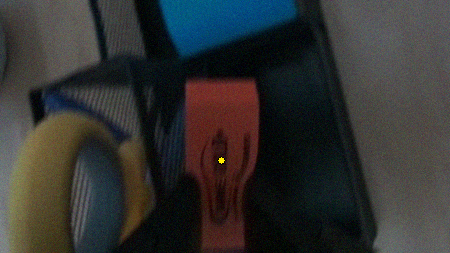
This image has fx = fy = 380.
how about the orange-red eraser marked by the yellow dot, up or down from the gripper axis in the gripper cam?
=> up
